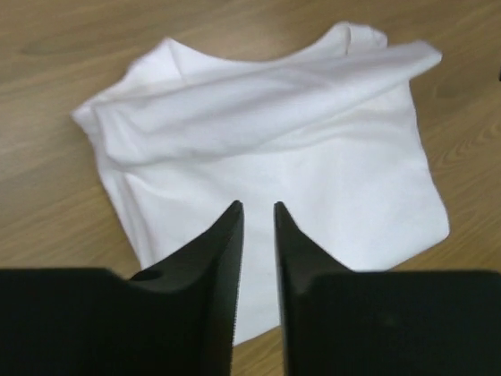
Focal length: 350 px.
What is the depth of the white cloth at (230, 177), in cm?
27.2
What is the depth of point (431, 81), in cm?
34.7
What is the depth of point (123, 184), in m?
0.225
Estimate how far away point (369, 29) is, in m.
0.299
